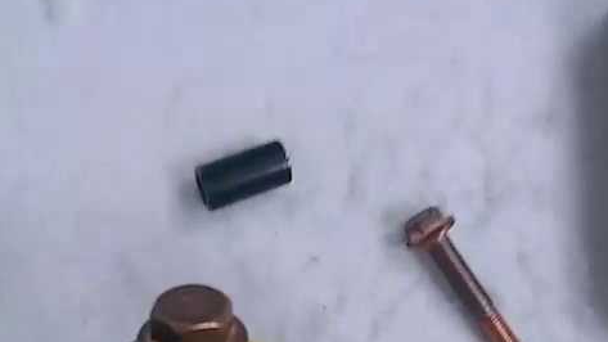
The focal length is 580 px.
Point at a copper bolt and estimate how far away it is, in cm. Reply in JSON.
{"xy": [192, 331], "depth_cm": 10.8}
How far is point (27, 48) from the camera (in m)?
0.234
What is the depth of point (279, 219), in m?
0.231
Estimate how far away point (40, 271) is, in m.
0.224
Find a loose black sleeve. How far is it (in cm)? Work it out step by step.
Position in the image: (243, 175)
Edges: (200, 190), (288, 159)
Size in pixels = sqrt((288 - 200)**2 + (190 - 159)**2) = 93 px
Actual size ~ 3.5 cm
Distance = focal length * actual size / size in pixels = 580 * 3.5 / 93 = 21.8 cm
